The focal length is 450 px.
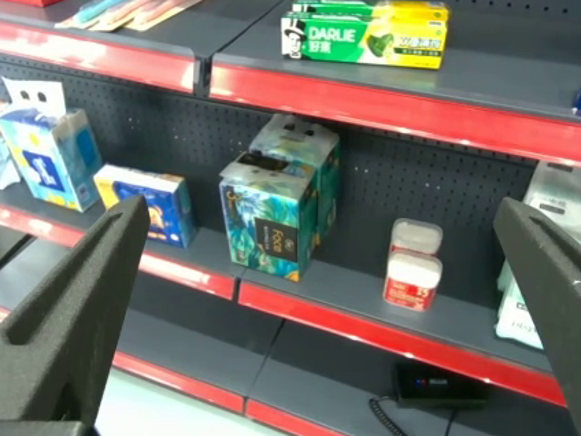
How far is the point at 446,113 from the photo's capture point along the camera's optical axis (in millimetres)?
462

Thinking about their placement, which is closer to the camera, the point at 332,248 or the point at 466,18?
the point at 466,18

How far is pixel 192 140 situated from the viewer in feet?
3.132

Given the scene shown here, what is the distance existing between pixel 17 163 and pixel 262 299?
1.923ft

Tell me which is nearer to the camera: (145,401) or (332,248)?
(332,248)

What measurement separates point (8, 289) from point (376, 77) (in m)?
1.052

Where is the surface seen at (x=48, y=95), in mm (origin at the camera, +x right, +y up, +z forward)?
(-417, 211, 780)

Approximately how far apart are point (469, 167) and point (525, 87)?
0.313 m

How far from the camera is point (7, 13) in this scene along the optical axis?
2.036 ft

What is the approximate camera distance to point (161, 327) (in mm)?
1064

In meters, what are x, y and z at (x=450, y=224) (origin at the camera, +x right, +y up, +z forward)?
(0.303, -0.013, 0.852)

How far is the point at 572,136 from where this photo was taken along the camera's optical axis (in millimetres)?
432

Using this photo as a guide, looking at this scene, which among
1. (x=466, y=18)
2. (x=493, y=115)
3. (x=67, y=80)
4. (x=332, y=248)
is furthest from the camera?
(x=67, y=80)

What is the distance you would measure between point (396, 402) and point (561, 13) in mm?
774

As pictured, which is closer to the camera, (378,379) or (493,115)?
(493,115)

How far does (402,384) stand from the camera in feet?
3.203

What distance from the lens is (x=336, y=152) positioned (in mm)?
770

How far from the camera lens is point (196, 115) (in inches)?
35.88

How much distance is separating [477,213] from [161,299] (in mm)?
759

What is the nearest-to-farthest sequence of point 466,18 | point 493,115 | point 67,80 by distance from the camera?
point 493,115 < point 466,18 < point 67,80

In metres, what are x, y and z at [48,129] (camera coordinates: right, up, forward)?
(-0.407, 0.149, 0.762)

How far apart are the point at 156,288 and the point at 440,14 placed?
2.977 ft

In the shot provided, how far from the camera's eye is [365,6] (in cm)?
54.0
